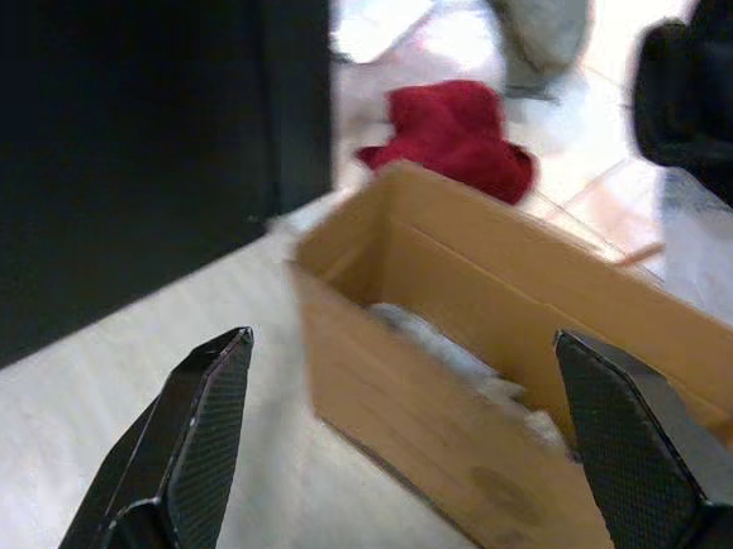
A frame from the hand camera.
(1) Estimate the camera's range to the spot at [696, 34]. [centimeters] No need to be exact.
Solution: 63 cm
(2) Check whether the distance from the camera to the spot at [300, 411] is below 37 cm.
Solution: nope
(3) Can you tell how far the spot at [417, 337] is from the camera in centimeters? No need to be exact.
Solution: 69 cm
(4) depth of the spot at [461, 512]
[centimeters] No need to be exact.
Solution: 63 cm
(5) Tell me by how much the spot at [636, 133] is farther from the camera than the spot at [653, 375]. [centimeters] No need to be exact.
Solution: 61 cm
